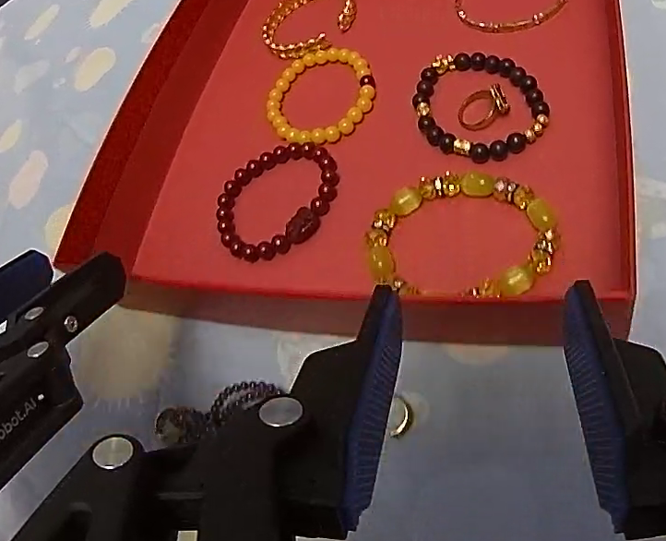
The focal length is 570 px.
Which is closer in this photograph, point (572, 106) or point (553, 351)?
point (553, 351)

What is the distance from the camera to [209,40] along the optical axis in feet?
1.09

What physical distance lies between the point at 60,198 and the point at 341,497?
0.34 metres

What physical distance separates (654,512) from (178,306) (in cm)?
21.2

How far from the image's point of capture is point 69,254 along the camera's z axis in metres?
0.25

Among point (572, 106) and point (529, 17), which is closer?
point (572, 106)

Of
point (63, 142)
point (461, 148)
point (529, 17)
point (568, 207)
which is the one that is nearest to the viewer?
point (568, 207)

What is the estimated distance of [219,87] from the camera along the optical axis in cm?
32.7

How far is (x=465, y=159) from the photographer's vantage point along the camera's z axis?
23.8cm

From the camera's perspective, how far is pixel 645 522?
66 mm

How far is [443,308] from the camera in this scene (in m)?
0.17

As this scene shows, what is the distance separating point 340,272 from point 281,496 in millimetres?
167

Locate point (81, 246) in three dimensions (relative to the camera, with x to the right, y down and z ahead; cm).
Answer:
(-12.4, -0.7, 26.1)

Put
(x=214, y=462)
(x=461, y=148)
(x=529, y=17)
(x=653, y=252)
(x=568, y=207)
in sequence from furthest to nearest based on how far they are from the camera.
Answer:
(x=529, y=17) > (x=461, y=148) > (x=568, y=207) > (x=653, y=252) > (x=214, y=462)

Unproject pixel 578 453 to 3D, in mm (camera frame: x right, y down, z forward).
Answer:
(77, 64, 173)

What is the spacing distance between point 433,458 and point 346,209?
0.372 ft

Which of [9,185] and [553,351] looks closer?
[553,351]

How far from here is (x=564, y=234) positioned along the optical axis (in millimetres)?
204

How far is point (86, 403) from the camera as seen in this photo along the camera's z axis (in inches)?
10.58

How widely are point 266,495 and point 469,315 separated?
11.1cm

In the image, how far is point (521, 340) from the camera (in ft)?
0.62

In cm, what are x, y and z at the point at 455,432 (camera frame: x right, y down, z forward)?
(4.0, 5.8, 19.4)

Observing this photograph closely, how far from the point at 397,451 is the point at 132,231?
6.97 inches
